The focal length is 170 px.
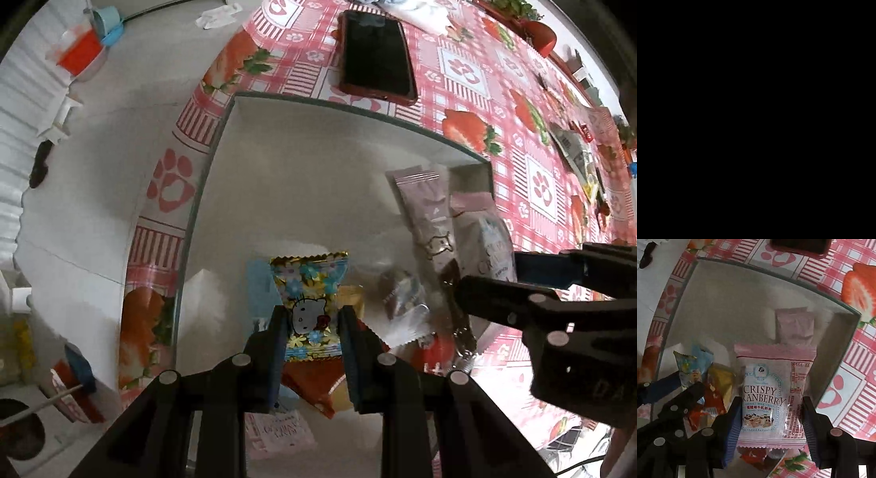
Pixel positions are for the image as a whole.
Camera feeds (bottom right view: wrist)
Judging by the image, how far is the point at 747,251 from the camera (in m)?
0.202

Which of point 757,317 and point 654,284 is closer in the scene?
point 757,317

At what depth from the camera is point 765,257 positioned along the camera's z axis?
19.4 cm

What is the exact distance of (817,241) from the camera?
15.8 cm

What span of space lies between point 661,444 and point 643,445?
2.03 inches

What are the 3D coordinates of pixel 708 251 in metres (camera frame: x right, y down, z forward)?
(-0.081, -0.169, 0.215)

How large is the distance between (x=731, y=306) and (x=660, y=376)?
0.159 m

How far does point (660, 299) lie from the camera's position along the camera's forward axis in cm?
21.3

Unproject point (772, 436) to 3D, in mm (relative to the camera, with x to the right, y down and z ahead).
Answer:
(11, 57, 110)

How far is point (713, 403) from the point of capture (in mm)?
185

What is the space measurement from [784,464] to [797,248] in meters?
0.290

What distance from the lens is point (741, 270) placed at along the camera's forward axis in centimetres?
17.6

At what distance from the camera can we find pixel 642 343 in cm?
121.5

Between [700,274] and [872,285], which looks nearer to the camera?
[872,285]

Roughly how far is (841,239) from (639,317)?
5.464 feet

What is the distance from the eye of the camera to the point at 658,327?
237mm

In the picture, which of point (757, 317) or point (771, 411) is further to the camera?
point (757, 317)

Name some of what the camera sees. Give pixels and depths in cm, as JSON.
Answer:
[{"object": "pink packet", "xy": [795, 325], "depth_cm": 17.7}]
